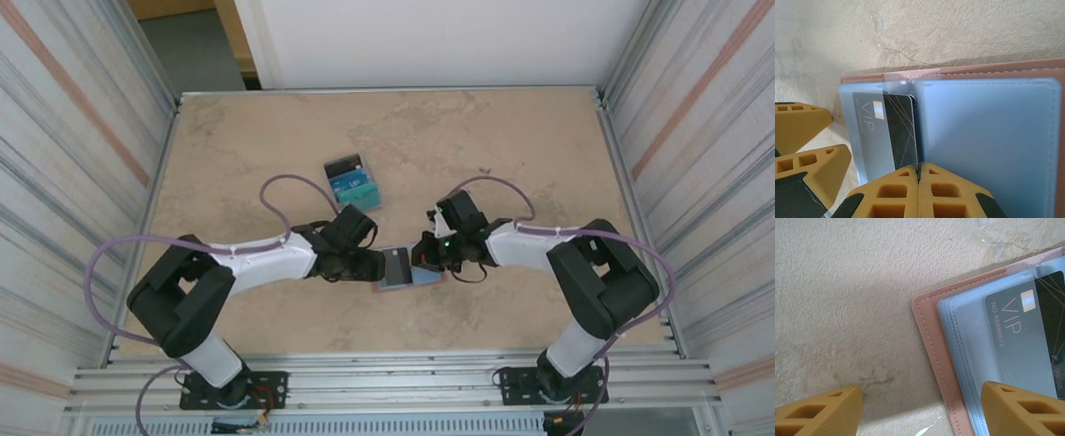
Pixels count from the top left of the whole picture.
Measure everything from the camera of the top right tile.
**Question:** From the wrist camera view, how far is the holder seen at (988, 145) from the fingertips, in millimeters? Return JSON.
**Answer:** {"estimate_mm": 39}

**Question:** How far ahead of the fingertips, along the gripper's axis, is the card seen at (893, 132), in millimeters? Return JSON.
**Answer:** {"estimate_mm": 21}

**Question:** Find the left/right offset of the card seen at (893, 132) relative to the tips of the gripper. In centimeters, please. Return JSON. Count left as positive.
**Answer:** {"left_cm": 1.6}

